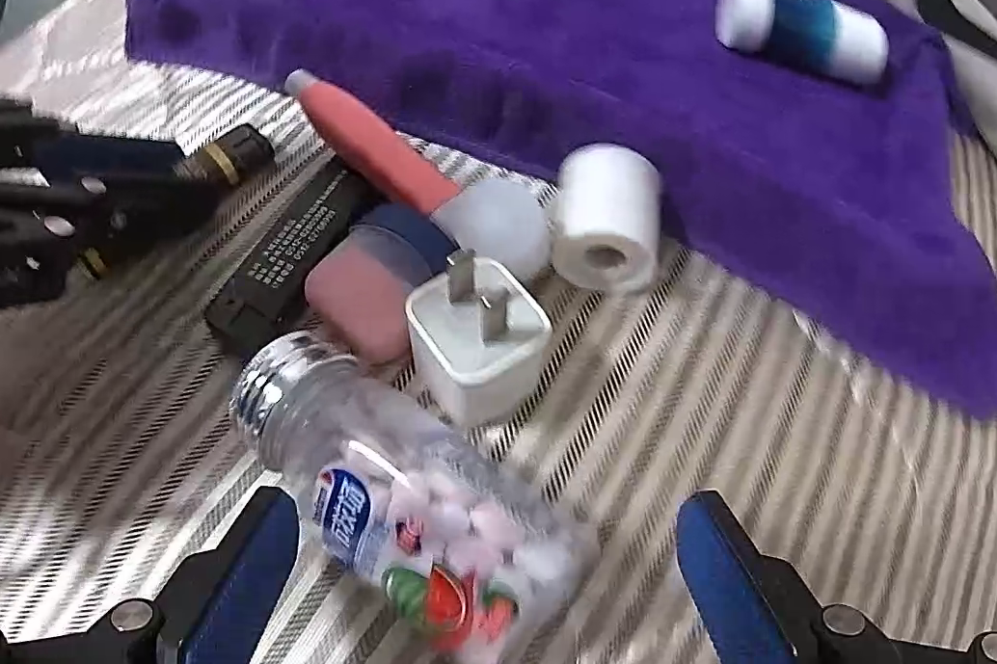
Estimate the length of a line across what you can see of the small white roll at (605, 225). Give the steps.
Real size: about 4.2 cm
Endpoints: (605, 145), (605, 293)
Apparent size = 293 - 145 = 148 px
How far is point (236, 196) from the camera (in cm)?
18.8
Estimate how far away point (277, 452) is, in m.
0.114
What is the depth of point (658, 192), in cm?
15.9
